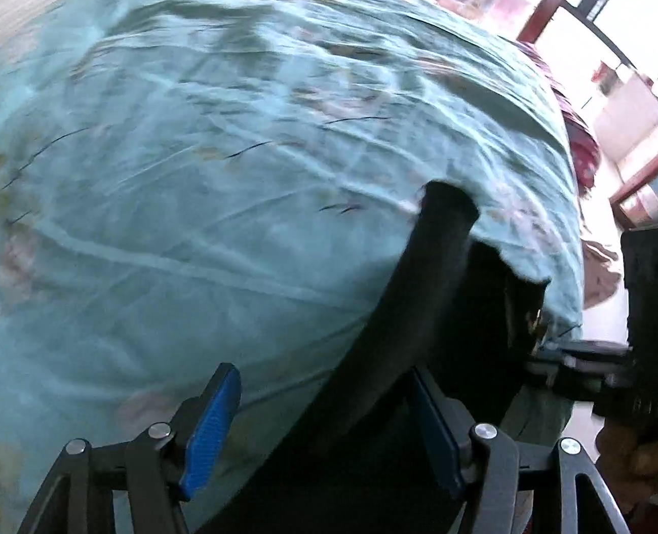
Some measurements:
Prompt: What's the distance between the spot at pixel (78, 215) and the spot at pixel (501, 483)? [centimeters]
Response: Best guess: 22.3 cm.

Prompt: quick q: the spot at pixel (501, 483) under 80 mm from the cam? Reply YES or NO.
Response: YES

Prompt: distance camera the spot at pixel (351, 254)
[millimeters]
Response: The spot at pixel (351, 254) sits about 158 mm away.

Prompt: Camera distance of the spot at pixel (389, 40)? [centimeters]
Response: The depth is 26.6 cm.

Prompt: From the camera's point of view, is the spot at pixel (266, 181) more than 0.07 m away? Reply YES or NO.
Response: YES

